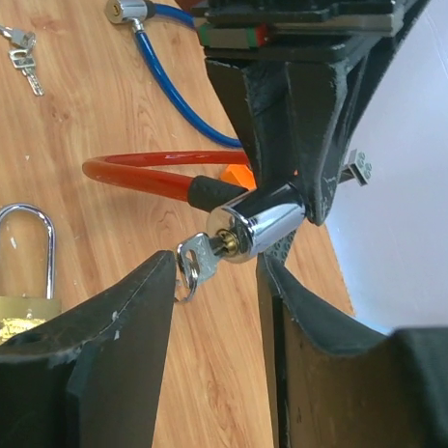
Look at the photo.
Sorting detections by x ascending, would the key at pixel (21, 38) come before or after an object sitting exactly at the image centre?
Answer: before
Should a centred tool travel towards or away from the left side of the frame to grab the padlock?
Answer: towards
Which of the gripper's sides, left or right, faces the padlock from the wrist camera's view?
Answer: left
Suppose the key at pixel (21, 38) is slid to the left in the camera's view while the gripper stays still. Relative to the gripper, is the key at pixel (21, 38) moving away from it or toward it?
Answer: away from it
